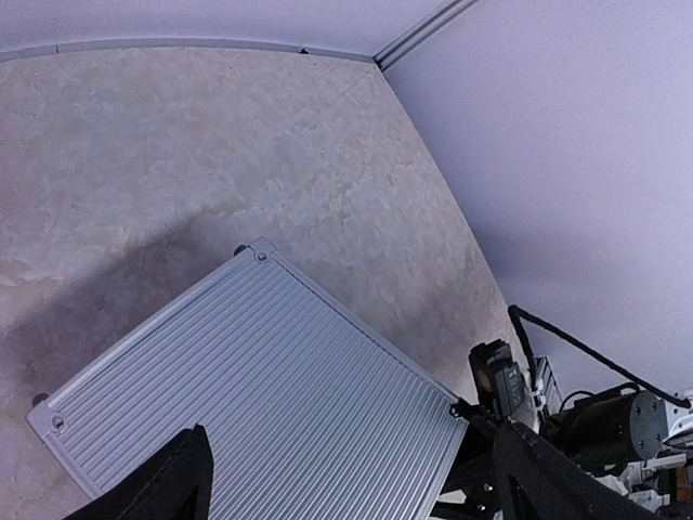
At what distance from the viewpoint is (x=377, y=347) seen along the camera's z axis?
29.1 cm

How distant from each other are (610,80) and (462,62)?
0.287m

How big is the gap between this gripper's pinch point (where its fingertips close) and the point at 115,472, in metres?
0.153

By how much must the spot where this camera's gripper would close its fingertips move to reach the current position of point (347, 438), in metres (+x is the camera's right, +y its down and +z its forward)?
(-0.002, 0.066, 0.141)

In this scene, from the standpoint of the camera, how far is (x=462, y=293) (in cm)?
58.7

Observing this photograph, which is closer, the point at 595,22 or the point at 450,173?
the point at 595,22

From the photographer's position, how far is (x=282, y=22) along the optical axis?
18.18 inches

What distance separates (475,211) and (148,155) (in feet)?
2.057

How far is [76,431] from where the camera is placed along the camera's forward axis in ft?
0.509

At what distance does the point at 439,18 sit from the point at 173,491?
79.6cm

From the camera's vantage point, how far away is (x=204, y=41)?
398mm

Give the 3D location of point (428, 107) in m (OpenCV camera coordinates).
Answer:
(0.166, -0.315, 0.734)

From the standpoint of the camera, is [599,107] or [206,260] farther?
[599,107]

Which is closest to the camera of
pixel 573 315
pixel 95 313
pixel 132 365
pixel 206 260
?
pixel 132 365

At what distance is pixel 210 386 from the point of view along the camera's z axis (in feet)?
0.696

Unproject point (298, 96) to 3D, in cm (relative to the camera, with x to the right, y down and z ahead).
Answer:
(-6.6, -21.8, 47.5)

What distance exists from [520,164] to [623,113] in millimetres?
226

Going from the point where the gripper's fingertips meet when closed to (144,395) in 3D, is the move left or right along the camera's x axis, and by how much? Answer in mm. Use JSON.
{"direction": "left", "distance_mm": 117}

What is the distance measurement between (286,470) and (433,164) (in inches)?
23.43

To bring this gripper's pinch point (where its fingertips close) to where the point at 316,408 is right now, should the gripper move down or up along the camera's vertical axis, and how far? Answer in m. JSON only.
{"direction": "down", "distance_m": 0.047}

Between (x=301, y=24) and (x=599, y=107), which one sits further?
(x=599, y=107)

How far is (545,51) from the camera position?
557mm

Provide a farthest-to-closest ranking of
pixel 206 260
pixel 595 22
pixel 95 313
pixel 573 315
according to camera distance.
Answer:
pixel 573 315
pixel 595 22
pixel 206 260
pixel 95 313

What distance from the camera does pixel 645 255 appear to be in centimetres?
55.8

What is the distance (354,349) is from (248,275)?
0.311ft

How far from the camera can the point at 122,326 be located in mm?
242

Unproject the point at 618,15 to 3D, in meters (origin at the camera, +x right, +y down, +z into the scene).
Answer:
(0.471, -0.425, 0.448)
